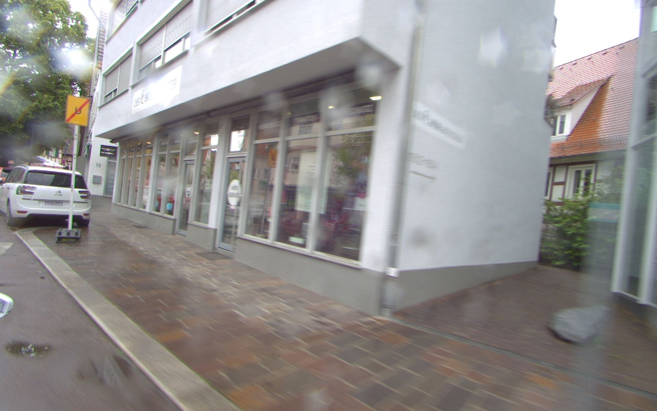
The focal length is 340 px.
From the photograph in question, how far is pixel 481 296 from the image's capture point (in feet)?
21.4

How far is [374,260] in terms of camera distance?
4.81 meters

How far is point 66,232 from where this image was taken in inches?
367

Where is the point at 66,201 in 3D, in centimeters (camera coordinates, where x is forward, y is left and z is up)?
(937, 731, 34)

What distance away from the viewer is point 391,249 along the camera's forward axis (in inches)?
192

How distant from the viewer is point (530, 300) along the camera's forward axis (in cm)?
650

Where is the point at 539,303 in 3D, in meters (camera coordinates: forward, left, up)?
(6.41, -3.97, -1.62)

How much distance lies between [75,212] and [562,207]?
15.9m

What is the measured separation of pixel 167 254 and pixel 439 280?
5.69 meters

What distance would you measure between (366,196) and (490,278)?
422 centimetres

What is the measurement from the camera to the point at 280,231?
674 cm

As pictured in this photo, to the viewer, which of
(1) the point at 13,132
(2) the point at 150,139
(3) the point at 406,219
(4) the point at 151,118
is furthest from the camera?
(1) the point at 13,132

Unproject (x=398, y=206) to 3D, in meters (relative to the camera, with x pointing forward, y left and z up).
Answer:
(4.76, -0.97, 0.11)

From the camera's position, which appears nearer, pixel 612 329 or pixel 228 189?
pixel 612 329

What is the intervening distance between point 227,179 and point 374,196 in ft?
15.2

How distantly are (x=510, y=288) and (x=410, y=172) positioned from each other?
4.30 meters

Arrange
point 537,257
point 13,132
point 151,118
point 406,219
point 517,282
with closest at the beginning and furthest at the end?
1. point 406,219
2. point 517,282
3. point 151,118
4. point 537,257
5. point 13,132

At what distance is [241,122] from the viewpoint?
28.2 feet

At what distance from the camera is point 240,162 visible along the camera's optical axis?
25.9 feet

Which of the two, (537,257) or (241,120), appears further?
(537,257)

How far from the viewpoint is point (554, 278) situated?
933 centimetres

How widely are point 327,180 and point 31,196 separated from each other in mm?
8216
